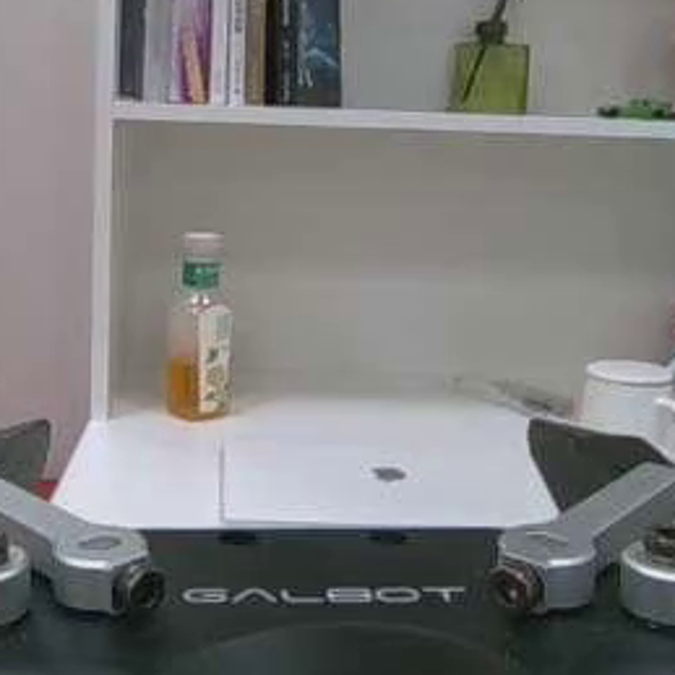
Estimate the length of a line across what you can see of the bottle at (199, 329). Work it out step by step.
Real size ~ 20.5 cm
Edges: (199, 233), (199, 420)
Size in pixels = 420 - 233 = 187 px
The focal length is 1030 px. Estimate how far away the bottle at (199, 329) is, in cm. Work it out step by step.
Distance = focal length * real size / size in pixels = 1030 * 20.5 / 187 = 112.9 cm
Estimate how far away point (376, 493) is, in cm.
90.1
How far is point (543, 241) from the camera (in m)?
1.33
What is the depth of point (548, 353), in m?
1.35
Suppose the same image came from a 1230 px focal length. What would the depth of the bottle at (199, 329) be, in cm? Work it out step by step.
Distance = focal length * real size / size in pixels = 1230 * 20.5 / 187 = 134.8 cm
